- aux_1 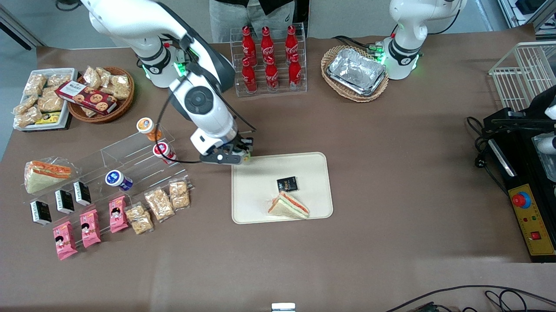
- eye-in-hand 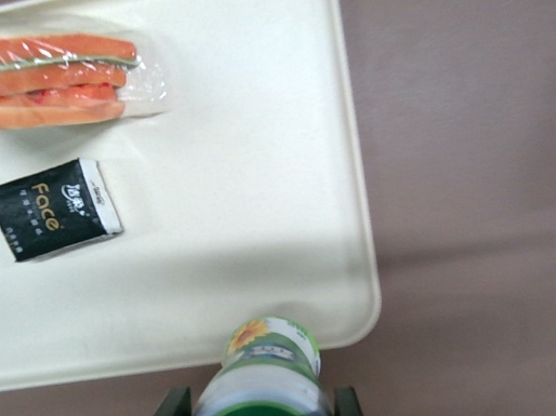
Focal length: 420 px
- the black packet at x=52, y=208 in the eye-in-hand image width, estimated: 53mm
